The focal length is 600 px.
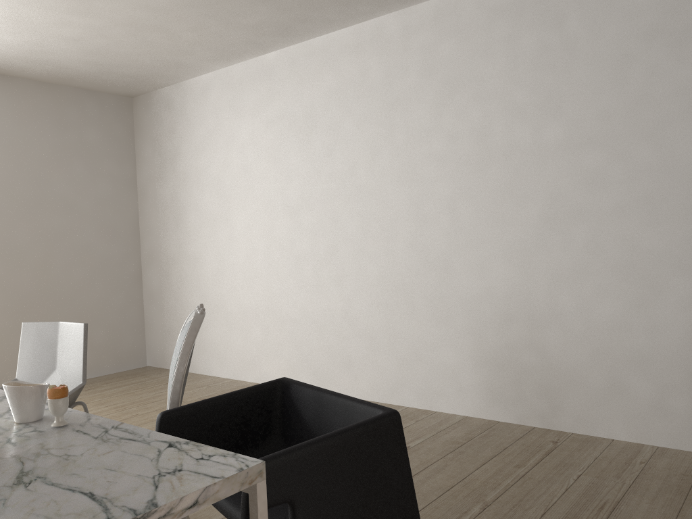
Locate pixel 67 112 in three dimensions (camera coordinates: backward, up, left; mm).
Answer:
(-4816, 1181, 2240)

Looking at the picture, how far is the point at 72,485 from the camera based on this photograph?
112cm

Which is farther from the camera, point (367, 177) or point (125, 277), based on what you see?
point (125, 277)

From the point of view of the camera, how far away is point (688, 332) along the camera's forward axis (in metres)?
2.69

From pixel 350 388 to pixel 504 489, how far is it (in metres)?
1.64

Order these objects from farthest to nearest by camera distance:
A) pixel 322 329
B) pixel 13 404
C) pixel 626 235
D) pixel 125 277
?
1. pixel 125 277
2. pixel 322 329
3. pixel 626 235
4. pixel 13 404

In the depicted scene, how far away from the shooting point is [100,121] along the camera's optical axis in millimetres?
5037

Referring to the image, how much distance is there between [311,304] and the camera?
4.09 m

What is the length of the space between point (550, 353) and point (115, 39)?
3.23m

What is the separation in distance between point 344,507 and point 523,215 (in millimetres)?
2143

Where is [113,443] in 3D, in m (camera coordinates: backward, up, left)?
(-1.36, -0.42, 0.53)

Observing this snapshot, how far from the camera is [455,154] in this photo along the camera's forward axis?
132 inches

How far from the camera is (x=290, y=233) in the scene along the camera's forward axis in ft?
13.7

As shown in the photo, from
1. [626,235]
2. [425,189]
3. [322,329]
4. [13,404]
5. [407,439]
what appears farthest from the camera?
[322,329]

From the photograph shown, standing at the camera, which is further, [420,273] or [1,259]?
[1,259]

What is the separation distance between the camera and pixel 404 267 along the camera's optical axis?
11.8ft

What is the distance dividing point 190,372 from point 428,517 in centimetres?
319

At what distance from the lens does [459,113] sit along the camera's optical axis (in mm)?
3335

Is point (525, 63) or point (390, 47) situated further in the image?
point (390, 47)

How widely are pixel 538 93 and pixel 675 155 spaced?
2.37ft

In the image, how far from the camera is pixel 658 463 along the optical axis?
2.59 m

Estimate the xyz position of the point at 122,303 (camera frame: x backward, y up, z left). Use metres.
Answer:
(-5.17, -0.38, 1.93)

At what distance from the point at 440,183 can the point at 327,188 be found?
0.84 meters
